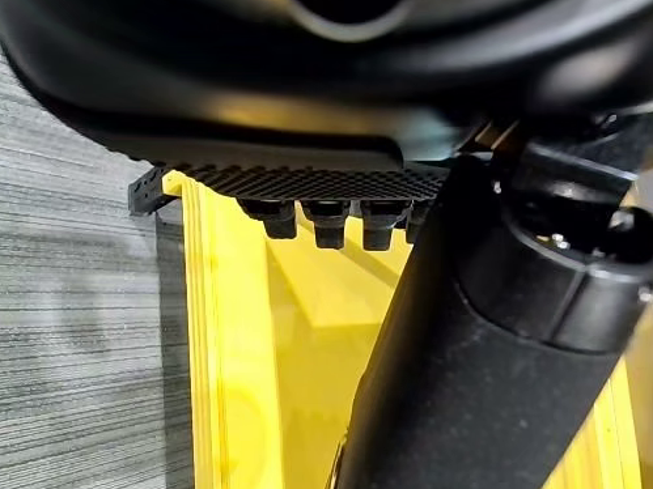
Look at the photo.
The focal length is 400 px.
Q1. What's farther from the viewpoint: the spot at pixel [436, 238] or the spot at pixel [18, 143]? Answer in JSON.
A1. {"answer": "spot at pixel [18, 143]"}

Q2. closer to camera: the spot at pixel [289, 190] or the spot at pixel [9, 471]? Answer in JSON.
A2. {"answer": "spot at pixel [289, 190]"}

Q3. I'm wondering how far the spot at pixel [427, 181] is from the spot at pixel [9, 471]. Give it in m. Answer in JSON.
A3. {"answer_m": 0.646}

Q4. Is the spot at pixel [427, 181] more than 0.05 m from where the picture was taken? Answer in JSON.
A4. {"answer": true}

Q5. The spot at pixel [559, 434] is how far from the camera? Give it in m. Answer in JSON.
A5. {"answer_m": 0.062}

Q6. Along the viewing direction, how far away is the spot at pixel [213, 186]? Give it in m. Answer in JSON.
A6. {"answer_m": 0.089}

